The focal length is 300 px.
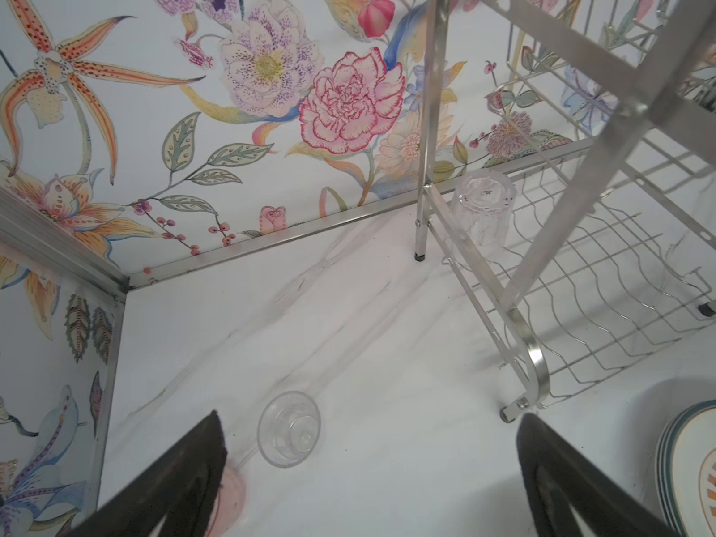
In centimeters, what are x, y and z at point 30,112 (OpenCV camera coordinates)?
(-34.1, -15.2, 32.6)

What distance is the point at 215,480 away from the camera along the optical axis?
0.094 m

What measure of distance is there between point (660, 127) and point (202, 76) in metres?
0.404

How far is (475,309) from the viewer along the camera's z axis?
417 mm

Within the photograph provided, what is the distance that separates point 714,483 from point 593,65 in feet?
1.335

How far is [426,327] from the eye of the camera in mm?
414

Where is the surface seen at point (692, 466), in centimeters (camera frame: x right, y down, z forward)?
(33.4, 18.5, 29.1)

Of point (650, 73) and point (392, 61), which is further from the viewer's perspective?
point (392, 61)

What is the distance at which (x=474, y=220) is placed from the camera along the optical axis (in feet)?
1.127

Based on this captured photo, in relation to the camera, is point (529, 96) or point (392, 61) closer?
point (392, 61)

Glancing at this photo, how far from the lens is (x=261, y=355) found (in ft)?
1.382

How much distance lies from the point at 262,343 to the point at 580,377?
1.351ft

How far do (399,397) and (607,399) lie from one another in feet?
0.802

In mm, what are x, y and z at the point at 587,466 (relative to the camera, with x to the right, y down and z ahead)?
(54, 43, 69)

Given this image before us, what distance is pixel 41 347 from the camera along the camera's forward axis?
404 mm

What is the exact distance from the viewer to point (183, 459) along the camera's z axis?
7.9 cm

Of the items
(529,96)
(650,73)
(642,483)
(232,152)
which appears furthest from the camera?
(529,96)

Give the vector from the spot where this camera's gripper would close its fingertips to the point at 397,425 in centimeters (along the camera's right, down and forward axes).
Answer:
(4.4, 12.5, 26.5)

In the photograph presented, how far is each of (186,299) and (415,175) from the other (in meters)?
0.427

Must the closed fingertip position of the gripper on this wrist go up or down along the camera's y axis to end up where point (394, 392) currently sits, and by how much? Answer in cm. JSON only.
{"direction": "down", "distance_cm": 9.6}

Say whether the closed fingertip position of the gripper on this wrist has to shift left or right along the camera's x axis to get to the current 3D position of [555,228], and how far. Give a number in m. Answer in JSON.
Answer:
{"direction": "right", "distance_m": 0.111}

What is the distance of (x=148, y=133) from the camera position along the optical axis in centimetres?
37.5

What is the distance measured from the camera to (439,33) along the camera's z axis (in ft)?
0.720

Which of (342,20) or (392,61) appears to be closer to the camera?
(342,20)

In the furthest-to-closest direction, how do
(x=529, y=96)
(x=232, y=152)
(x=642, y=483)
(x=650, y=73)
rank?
(x=529, y=96) > (x=232, y=152) > (x=642, y=483) > (x=650, y=73)

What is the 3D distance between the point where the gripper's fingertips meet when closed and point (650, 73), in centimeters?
15.3

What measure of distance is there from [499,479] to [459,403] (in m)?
0.077
